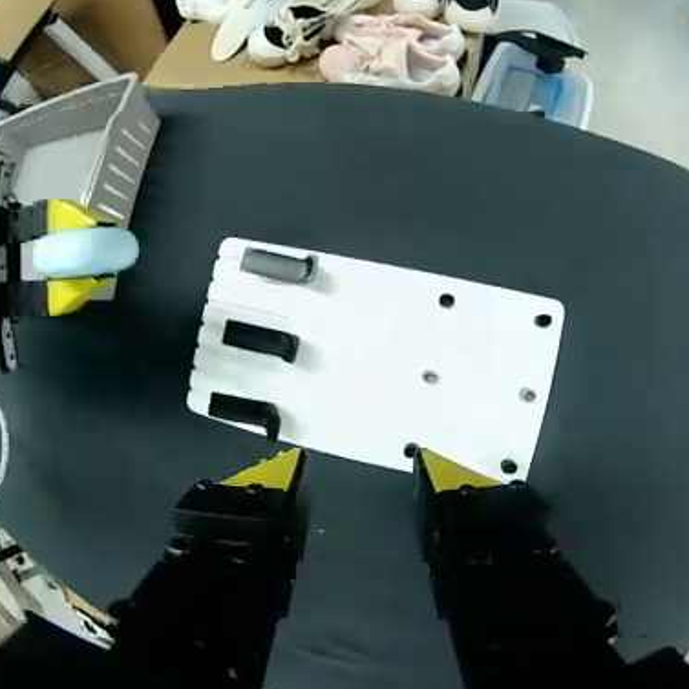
> Measuring x from the photo's centre, increasing to the right, is the basket at (x=74, y=150)'s horizontal error negative or positive?
negative
> To look directly at the basket at (x=74, y=150), should a person facing the camera head-on turn right or left?
right
